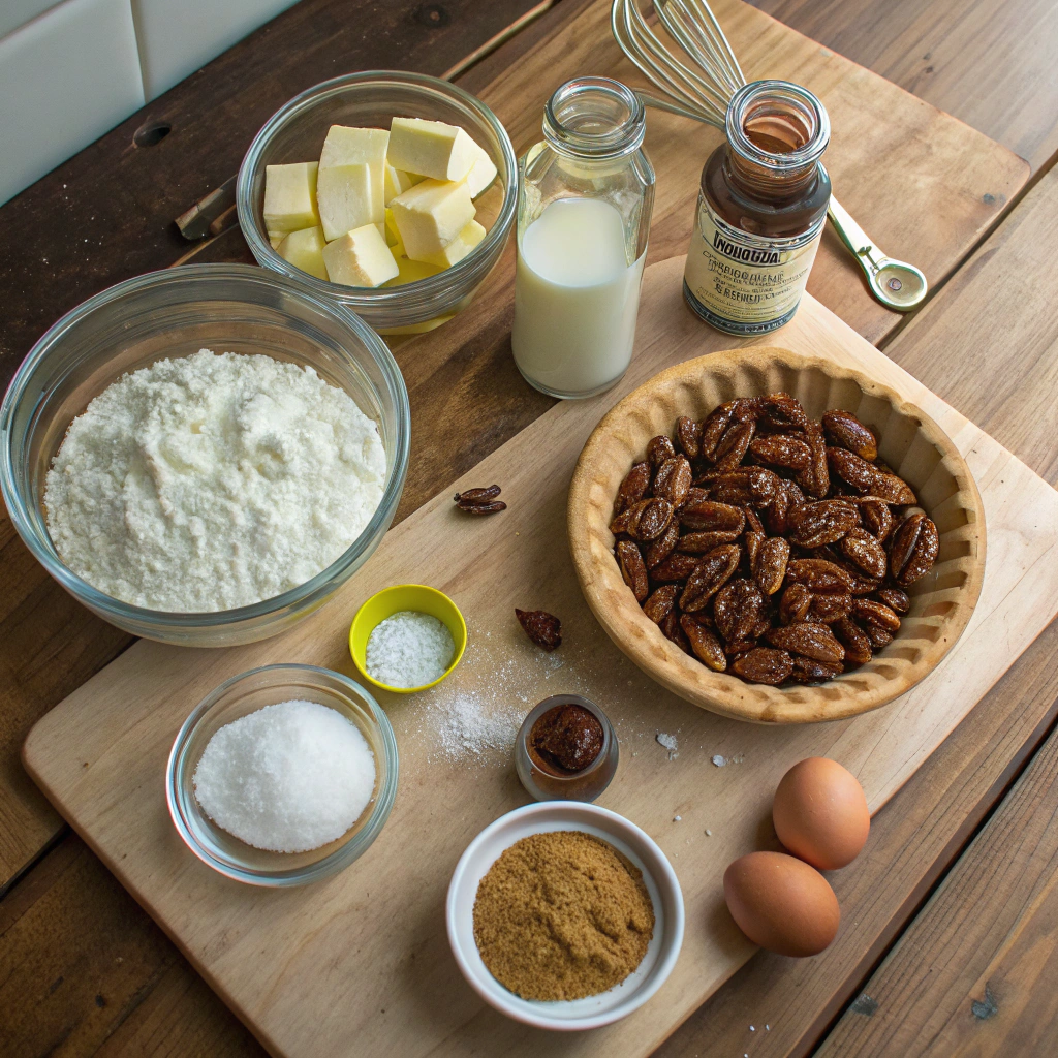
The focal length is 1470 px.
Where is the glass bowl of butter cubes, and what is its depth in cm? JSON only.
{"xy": [382, 195], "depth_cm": 78.7}
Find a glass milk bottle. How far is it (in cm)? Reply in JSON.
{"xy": [581, 239], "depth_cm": 72.3}
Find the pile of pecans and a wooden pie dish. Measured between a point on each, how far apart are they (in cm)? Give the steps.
Pile of pecans: pixel (773, 541), depth ≈ 72.8 cm
Wooden pie dish: pixel (818, 397), depth ≈ 77.0 cm
Offset in the image plane ≈ 8.2 cm
Depth offset = 77.0 - 72.8 = 4.2 cm
Distance = √(offset in the image plane² + depth offset²) = √(8.2² + 4.2²) = 9.2 cm
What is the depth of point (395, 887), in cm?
68.9
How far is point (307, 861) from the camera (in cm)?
69.0
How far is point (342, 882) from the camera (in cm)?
68.9
